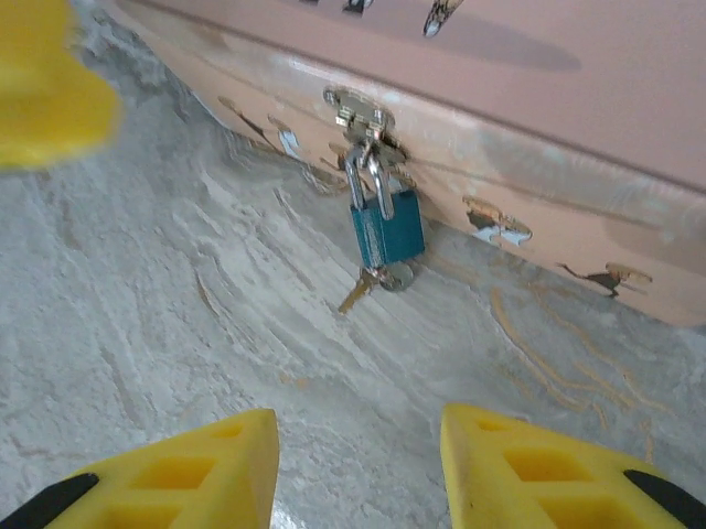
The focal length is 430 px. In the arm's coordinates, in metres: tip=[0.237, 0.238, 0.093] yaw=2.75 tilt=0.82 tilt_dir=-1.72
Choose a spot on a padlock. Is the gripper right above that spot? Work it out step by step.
Padlock: pixel (388, 220)
Spot straight below the gripper: (409, 421)
Gap right in the picture ~ 0.001 m
Gap up in the picture ~ 0.069 m
Picture right, in the arm's axes = (cos(yaw), sin(yaw)) = (cos(2.75), sin(2.75)) = (-0.924, 0.382)
Picture up, in the arm's axes = (-sin(yaw), cos(yaw)) = (-0.382, -0.924)
Move = gap right * picture right + gap up * picture up = 0.001 * (-0.924, 0.382) + 0.069 * (-0.382, -0.924) = (-0.027, -0.063) m
New position = tip + move = (0.237, 0.238) + (-0.027, -0.063) = (0.210, 0.175) m
Distance to move = sqrt((-0.027)**2 + (-0.063)**2) = 0.069 m
Lined up (within 0.02 m)? 0.069 >= 0.02, so no
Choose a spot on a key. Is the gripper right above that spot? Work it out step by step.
Key: pixel (366, 281)
Spot straight below the gripper: (409, 421)
Gap right in the picture ~ -0.015 m
Gap up in the picture ~ 0.057 m
Picture right, in the arm's axes = (cos(yaw), sin(yaw)) = (cos(2.75), sin(2.75)) = (-0.924, 0.382)
Picture up, in the arm's axes = (-sin(yaw), cos(yaw)) = (-0.382, -0.924)
Move = gap right * picture right + gap up * picture up = -0.015 * (-0.924, 0.382) + 0.057 * (-0.382, -0.924) = (-0.008, -0.058) m
New position = tip + move = (0.237, 0.238) + (-0.008, -0.058) = (0.229, 0.180) m
Distance to move = sqrt((-0.008)**2 + (-0.058)**2) = 0.059 m
Lined up (within 0.02 m)? 0.059 >= 0.02, so no
